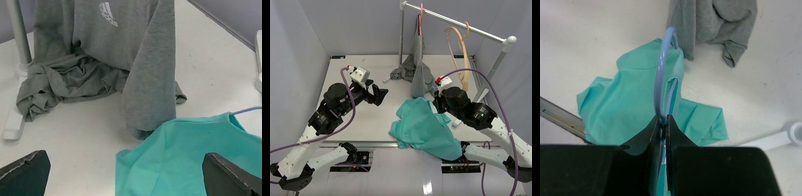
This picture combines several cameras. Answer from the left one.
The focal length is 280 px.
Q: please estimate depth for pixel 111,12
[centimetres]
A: About 46.3 cm
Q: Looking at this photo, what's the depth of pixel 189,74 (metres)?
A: About 0.719 m
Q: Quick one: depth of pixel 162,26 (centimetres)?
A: About 35.7 cm
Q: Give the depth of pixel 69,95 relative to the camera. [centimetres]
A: About 61.0 cm
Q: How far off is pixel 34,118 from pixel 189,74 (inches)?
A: About 15.2 in
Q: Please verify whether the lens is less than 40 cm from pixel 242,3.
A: No
